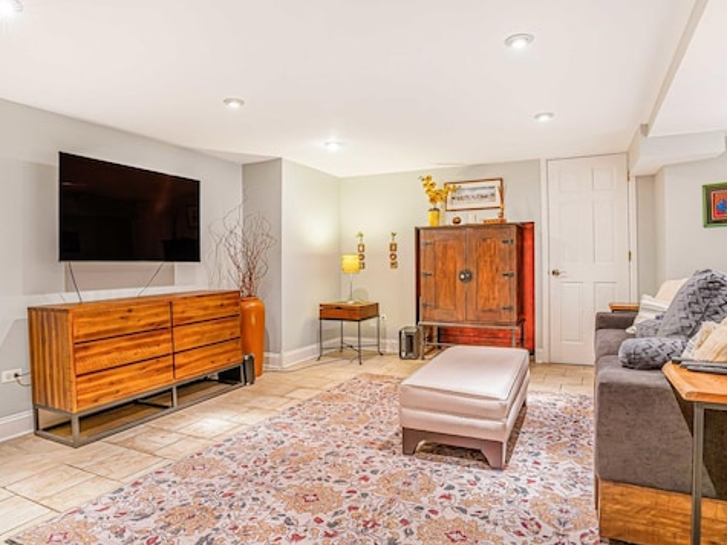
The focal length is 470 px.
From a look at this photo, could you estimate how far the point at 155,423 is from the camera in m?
3.40

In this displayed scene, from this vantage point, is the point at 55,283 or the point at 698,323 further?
the point at 55,283

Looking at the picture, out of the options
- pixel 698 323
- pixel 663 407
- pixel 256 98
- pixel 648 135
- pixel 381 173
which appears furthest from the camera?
pixel 381 173

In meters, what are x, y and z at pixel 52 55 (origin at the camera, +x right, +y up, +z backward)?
(-1.69, 1.17, -2.53)

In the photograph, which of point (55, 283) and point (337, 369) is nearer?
point (55, 283)

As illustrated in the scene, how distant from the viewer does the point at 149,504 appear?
2215mm

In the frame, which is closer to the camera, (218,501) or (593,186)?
(218,501)

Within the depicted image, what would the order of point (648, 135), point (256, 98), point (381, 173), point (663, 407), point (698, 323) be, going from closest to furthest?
point (663, 407), point (698, 323), point (256, 98), point (648, 135), point (381, 173)

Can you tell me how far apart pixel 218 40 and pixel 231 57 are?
20cm

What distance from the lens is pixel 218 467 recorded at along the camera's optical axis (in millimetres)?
2613

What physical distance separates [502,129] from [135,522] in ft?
12.5

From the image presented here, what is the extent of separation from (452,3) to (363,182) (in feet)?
13.3

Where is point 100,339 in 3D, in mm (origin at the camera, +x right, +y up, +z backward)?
(-1765, -447, -3114)

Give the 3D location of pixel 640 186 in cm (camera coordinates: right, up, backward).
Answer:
(287, 89, -493)

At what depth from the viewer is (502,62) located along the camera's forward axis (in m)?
2.72

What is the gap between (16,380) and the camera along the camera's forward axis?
3189mm

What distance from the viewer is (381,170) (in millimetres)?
5848

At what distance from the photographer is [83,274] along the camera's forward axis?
3634mm

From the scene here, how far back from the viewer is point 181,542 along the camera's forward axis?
1908 millimetres

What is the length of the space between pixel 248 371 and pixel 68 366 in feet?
5.61

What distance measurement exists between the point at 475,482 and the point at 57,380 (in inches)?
106

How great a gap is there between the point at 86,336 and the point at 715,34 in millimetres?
3834

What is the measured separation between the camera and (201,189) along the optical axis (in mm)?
4786
